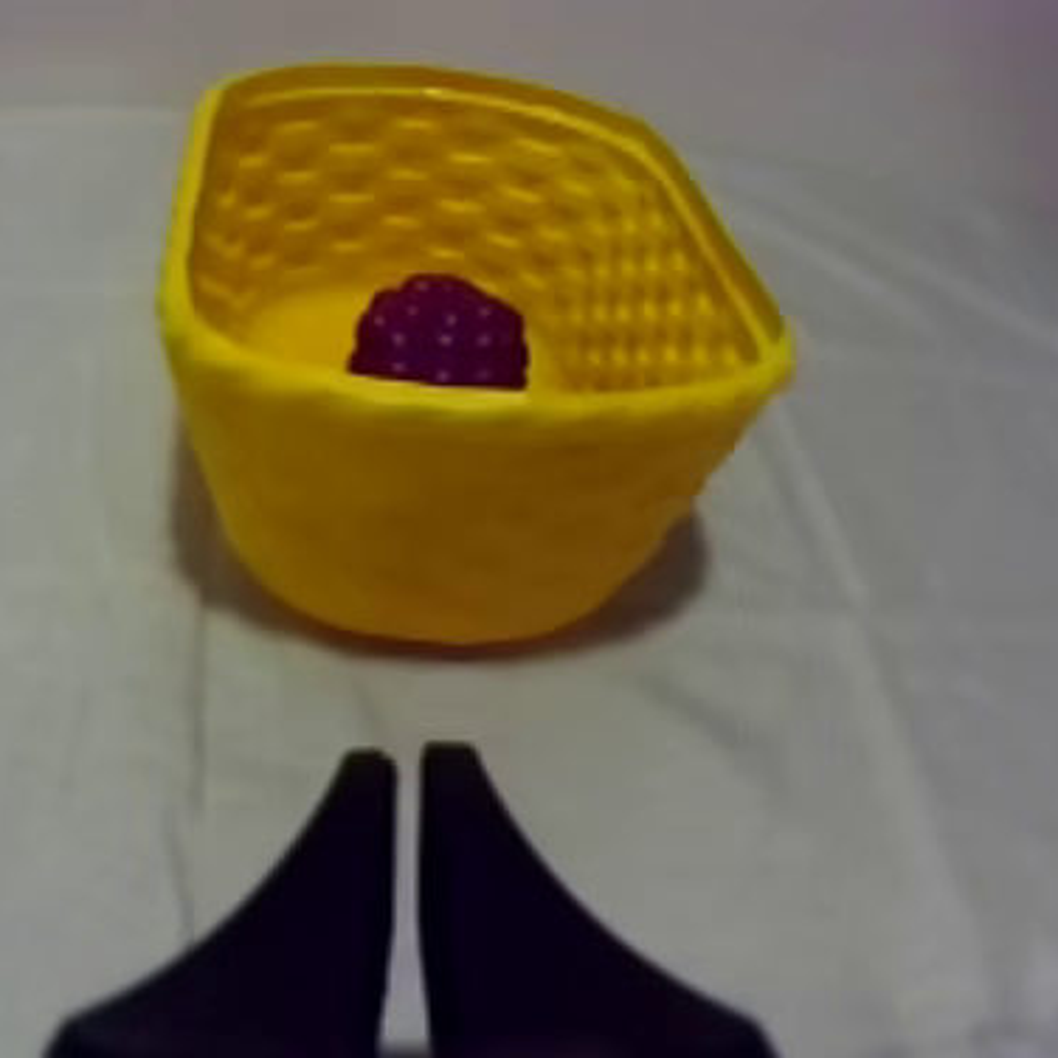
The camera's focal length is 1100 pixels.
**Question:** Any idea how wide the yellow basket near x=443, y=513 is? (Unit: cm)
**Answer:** 15.9 cm wide.

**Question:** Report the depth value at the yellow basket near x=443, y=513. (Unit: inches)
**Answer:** Roughly 11.2 in from the viewpoint.

